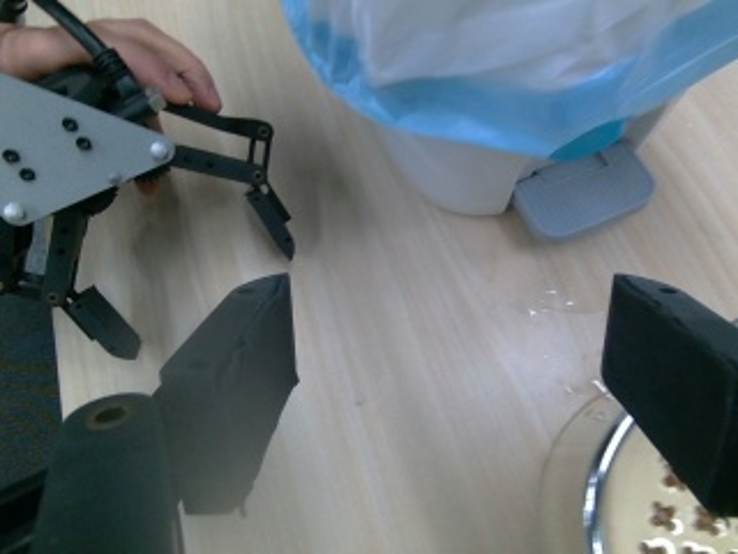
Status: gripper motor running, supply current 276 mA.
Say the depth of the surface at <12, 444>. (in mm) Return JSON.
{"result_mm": 356}
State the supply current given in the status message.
The supply current is 276 mA.
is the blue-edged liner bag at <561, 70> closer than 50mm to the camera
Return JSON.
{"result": false}
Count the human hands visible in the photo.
There is one human hand visible.
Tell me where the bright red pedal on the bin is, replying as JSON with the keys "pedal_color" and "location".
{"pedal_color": "grey, not bright red", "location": "at the base of the bin, in the upper right of the photo"}
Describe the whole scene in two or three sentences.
A light wood-grain tabletop is seen between two dark gripper fingers. At the top stands a pale bin with a grey pedal, lined with a white and blue bag, and at the upper left a hand is beside another black and grey gripper. A clear, round, metal-rimmed item with small brown shapes on it is partly visible at the lower right.
